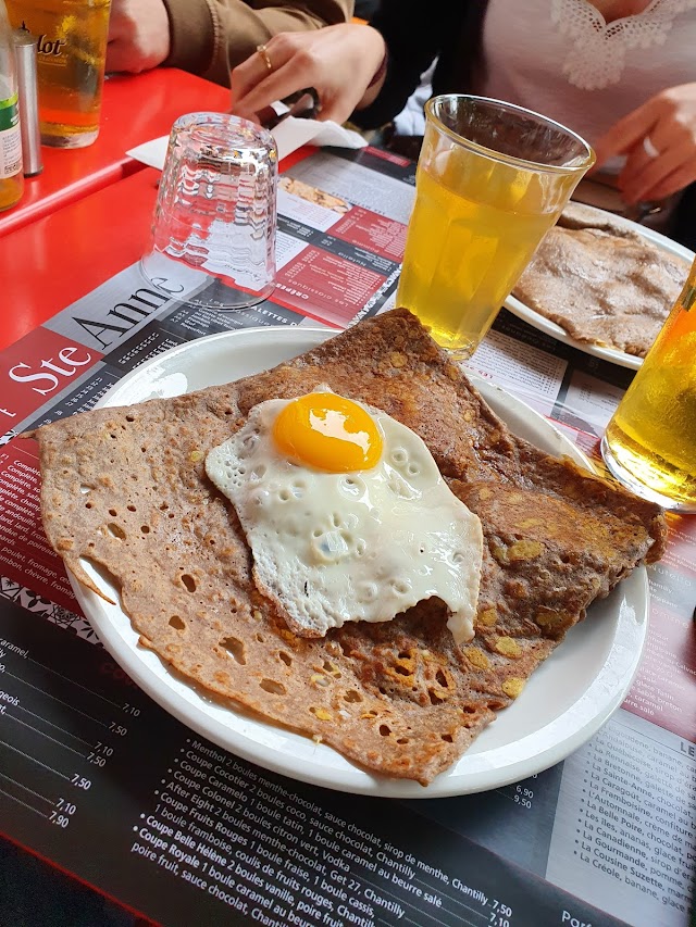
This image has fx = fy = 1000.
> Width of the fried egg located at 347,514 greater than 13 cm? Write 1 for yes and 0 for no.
0
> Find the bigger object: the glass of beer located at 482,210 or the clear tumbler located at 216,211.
the glass of beer
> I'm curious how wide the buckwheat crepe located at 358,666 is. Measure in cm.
24.9 cm
